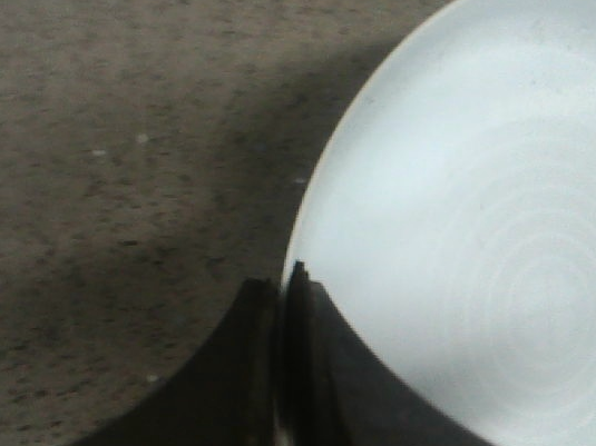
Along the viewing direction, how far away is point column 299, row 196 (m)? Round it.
Estimated at 0.22 metres.
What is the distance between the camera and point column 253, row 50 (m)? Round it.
The camera is 0.22 metres from point column 253, row 50.
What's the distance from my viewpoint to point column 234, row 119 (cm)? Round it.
It's about 22 centimetres away.
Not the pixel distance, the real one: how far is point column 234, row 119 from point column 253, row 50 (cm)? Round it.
approx 3 centimetres
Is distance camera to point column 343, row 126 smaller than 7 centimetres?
no
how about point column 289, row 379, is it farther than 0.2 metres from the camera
no
